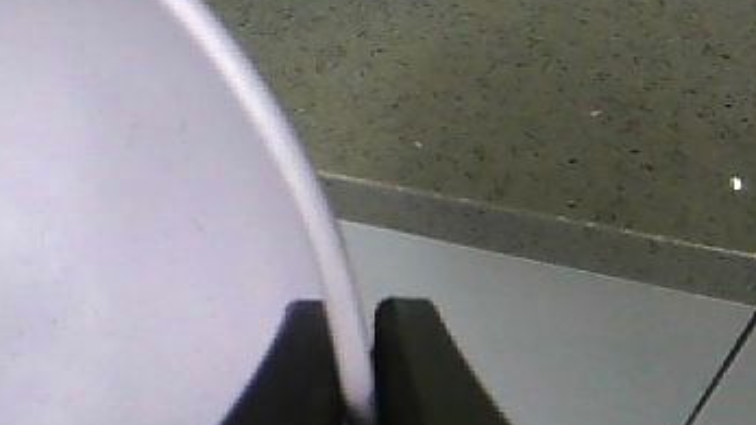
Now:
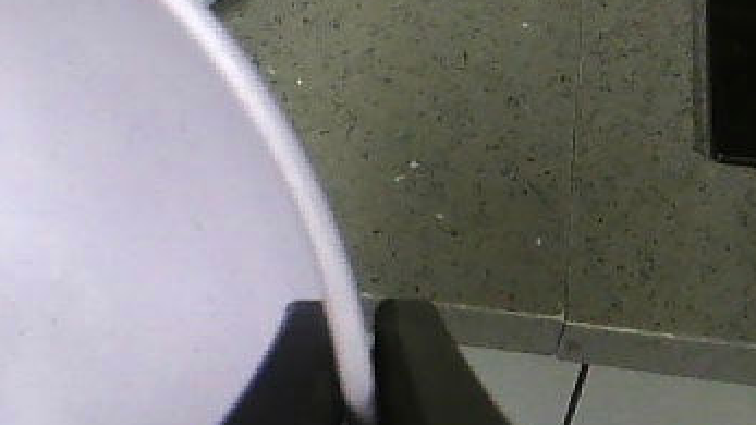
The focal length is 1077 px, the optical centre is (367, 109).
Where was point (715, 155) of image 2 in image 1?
out of view
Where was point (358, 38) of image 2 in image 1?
out of view
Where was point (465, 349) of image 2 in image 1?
[647, 284]
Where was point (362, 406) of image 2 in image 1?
on the gripper
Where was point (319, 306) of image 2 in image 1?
on the gripper
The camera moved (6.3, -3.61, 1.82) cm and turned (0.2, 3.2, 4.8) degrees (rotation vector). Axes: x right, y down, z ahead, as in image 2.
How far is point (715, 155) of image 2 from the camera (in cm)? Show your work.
Match in image 1: out of view, so can't triangulate
Estimated depth ≈ 48.4 cm
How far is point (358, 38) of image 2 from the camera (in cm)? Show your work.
Match in image 1: out of view, so can't triangulate
Estimated depth ≈ 53.5 cm
